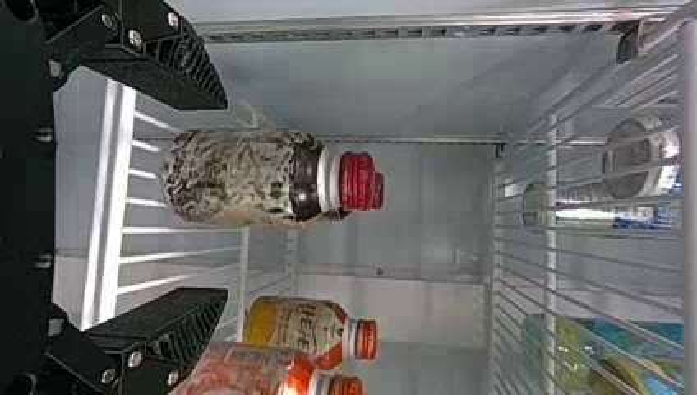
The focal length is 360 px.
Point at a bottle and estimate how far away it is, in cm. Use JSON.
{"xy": [308, 325], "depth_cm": 33.8}
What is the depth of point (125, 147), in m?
0.19
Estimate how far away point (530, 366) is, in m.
0.34
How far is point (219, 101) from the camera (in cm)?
17.1
